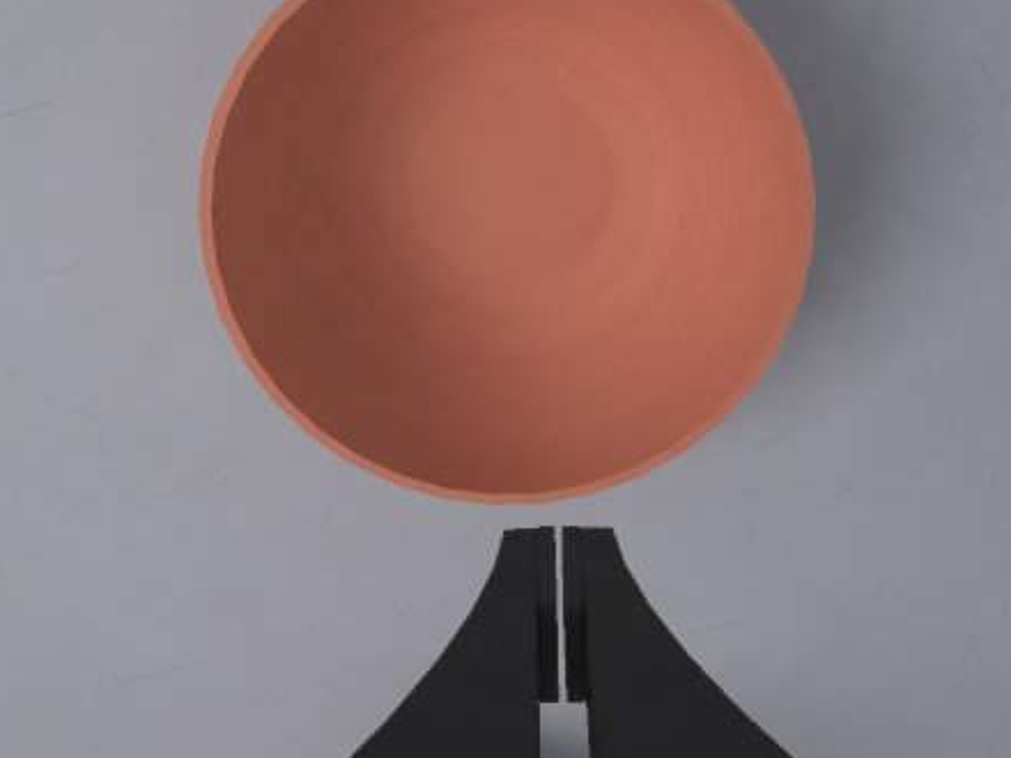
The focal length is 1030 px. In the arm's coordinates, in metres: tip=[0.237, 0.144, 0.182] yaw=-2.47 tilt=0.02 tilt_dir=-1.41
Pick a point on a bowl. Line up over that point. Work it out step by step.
Bowl: at (506, 207)
Where the gripper would land: (540, 229)
Offset right in the image ≈ -0.009 m
Offset up in the image ≈ 0.006 m
Image right, in the arm's axes = (cos(yaw), sin(yaw)) = (cos(-2.47), sin(-2.47)) = (-0.783, -0.622)
Image up, in the arm's axes = (-sin(yaw), cos(yaw)) = (0.622, -0.783)
Move = offset right × image right + offset up × image up = -0.009 × (-0.783, -0.622) + 0.006 × (0.622, -0.783) = (0.011, 0.001) m
Goal = tip + move = (0.237, 0.144) + (0.011, 0.001) = (0.248, 0.145) m
Distance to move = √(0.011² + 0.001²) = 0.011 m
Lined up before moving (within 0.02 m)? 0.011 < 0.02, so yes
